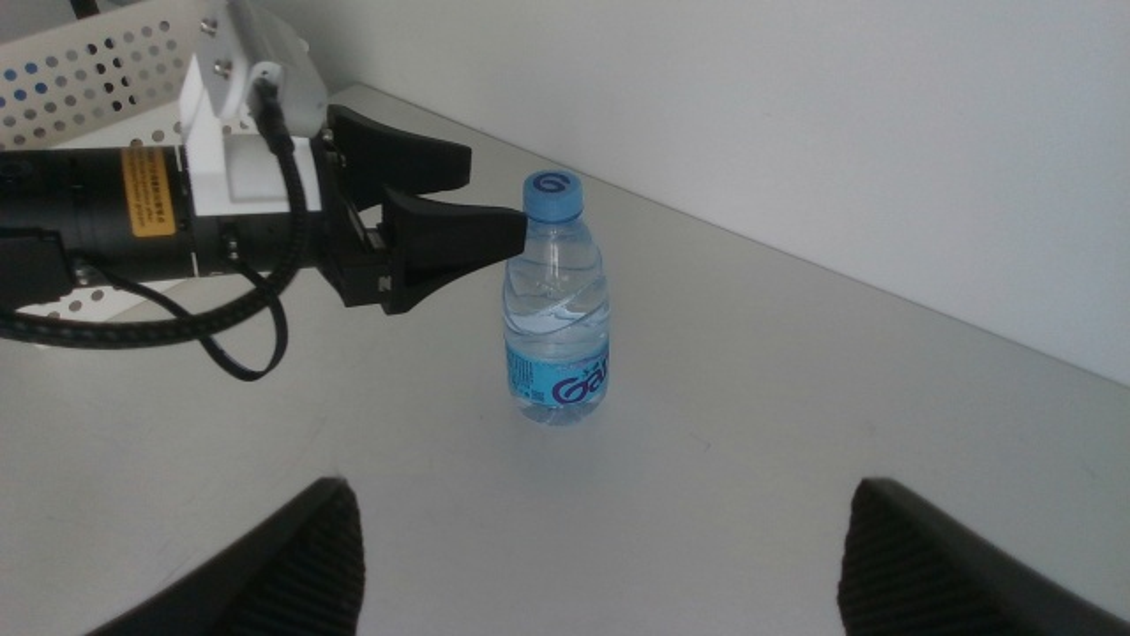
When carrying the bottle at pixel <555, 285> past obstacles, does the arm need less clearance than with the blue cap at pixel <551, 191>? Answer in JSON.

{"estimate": "no"}

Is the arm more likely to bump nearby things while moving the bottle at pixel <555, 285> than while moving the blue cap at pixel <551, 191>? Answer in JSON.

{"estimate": "yes"}

